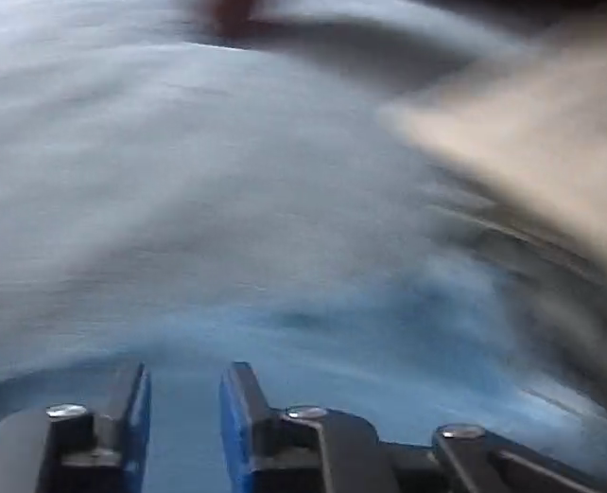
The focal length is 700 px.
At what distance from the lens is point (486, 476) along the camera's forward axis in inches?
3.31

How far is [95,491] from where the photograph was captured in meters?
0.091

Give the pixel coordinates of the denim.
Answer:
(159,357)

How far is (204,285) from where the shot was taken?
0.336m

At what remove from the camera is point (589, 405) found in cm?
25.5

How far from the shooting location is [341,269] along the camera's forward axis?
1.110 ft

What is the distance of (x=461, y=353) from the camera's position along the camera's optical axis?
288 millimetres

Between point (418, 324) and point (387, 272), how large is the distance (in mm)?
36

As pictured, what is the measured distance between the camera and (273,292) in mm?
329

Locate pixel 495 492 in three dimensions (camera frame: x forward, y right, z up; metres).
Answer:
(0.079, 0.024, -0.029)

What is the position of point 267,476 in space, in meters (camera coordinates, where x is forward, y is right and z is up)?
(0.098, -0.005, -0.033)

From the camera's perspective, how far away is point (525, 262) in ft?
0.964
